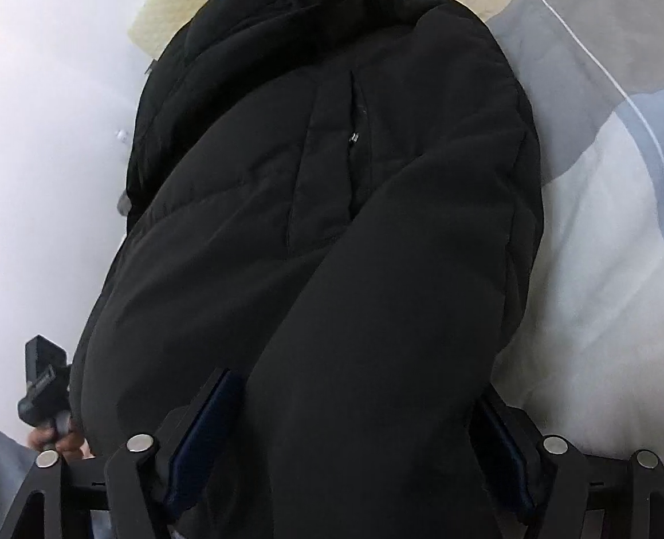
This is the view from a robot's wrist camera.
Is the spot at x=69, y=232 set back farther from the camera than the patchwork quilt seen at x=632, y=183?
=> yep
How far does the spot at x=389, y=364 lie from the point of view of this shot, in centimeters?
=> 8.0 centimeters
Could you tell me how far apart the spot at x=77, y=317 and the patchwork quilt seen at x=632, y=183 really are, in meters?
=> 1.680 meters
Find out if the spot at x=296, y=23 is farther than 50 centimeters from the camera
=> nope
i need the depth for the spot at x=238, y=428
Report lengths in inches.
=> 3.9 inches
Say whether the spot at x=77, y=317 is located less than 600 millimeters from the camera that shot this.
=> nope
